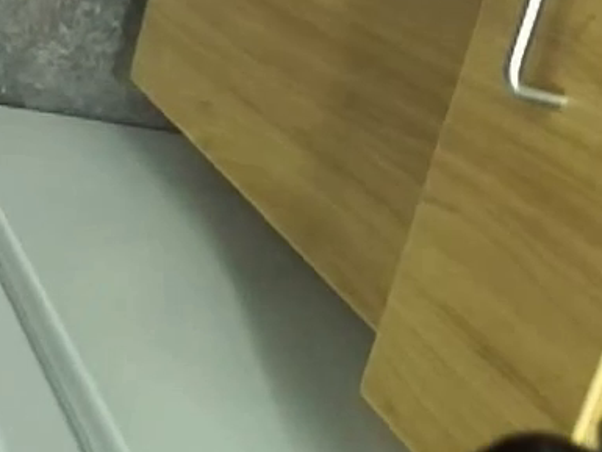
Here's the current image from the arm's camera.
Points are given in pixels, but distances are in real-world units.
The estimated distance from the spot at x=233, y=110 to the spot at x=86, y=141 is 12.3 inches.
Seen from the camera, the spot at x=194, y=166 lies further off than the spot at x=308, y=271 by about 8.4 inches.
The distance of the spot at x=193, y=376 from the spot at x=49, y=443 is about 4.7 inches.
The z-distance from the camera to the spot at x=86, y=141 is 45.4 inches.
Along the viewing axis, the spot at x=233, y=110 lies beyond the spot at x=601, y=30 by 17.2 inches.
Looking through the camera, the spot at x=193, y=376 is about 28.5 inches away.
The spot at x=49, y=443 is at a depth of 24.6 inches.
